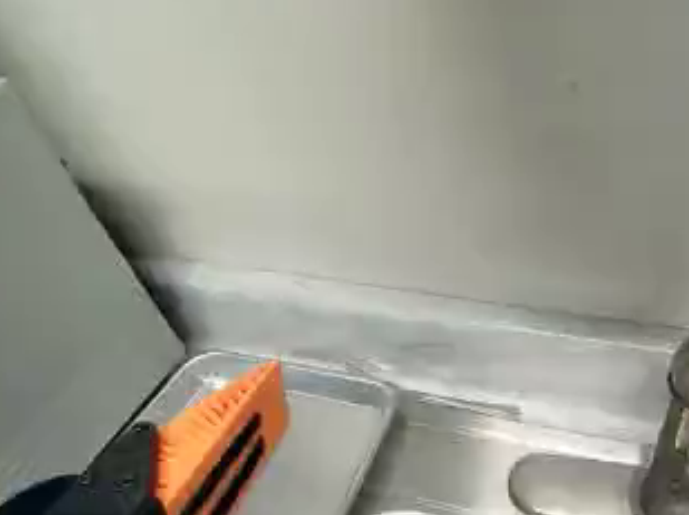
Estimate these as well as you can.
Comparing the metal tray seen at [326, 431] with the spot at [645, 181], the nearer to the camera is the spot at [645, 181].
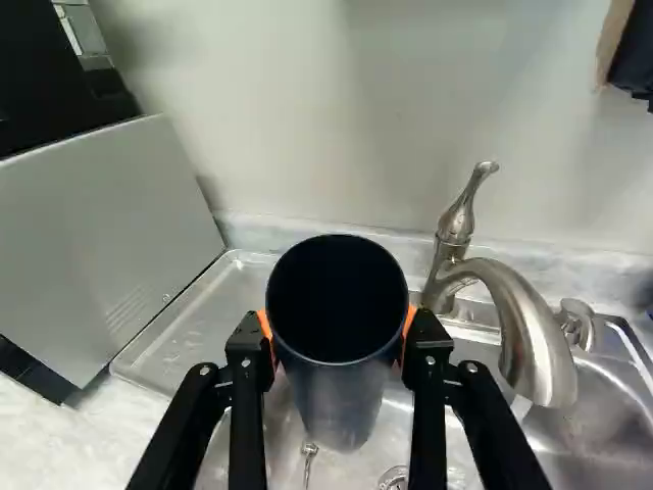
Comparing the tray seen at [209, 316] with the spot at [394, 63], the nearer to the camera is the spot at [394, 63].
